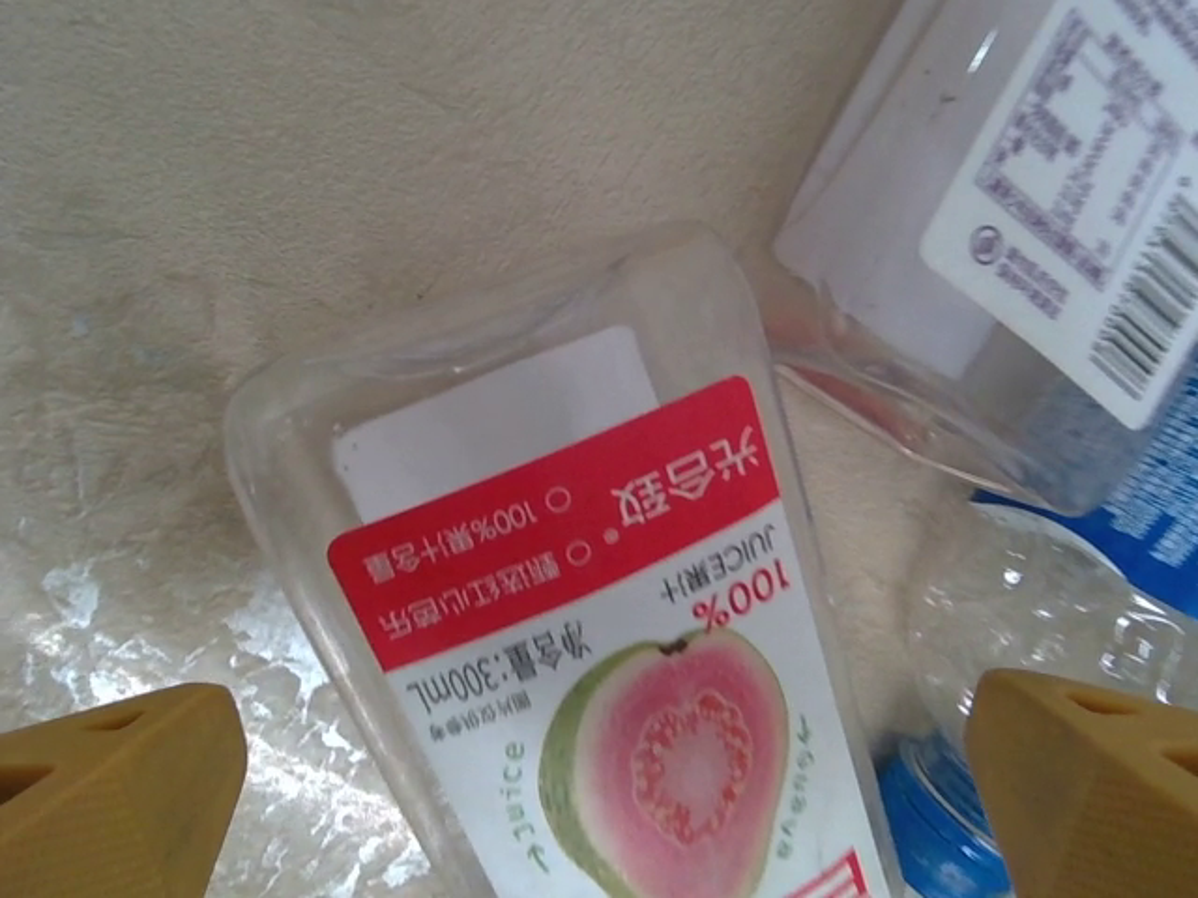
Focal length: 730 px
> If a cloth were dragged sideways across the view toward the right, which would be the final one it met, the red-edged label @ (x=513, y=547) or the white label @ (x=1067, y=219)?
The white label.
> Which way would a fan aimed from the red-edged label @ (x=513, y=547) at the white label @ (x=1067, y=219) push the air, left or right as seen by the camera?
Right.
